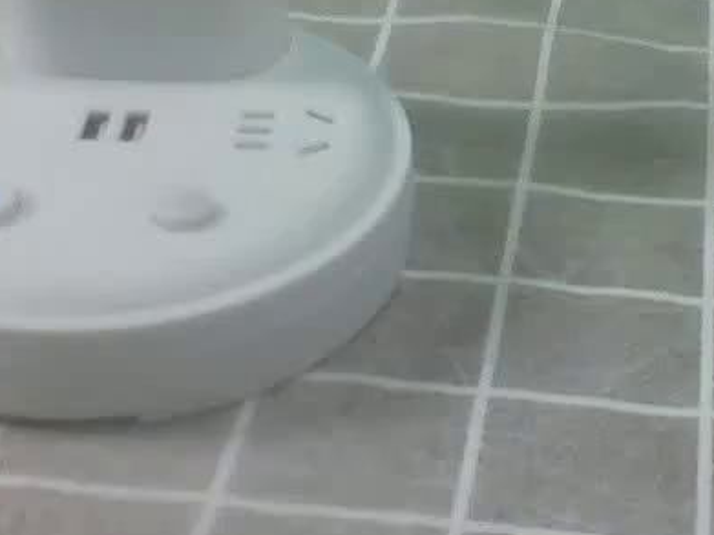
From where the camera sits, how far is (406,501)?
13.29 inches

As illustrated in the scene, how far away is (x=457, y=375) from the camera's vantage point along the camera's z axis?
0.366 meters

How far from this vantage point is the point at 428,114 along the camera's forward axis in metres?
0.449

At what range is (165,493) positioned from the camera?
341 mm

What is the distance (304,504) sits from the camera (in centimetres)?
33.7

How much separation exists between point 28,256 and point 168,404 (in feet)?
0.137

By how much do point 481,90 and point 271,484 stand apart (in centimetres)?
15.8

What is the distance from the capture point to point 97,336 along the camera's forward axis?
0.343 metres

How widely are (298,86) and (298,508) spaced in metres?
0.113

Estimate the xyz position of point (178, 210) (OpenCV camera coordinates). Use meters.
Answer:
(-0.038, -0.012, 0.363)

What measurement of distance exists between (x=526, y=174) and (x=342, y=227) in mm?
79

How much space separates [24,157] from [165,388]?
0.066 metres

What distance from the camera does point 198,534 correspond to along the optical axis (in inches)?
13.07

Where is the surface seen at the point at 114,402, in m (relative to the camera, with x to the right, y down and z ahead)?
(-0.049, 0.027, 0.352)

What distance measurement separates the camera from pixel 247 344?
13.89 inches

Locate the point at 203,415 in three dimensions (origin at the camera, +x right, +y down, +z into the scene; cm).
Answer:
(-3.1, 3.1, 35.8)

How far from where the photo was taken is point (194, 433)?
0.354 m

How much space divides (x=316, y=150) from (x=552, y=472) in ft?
0.307
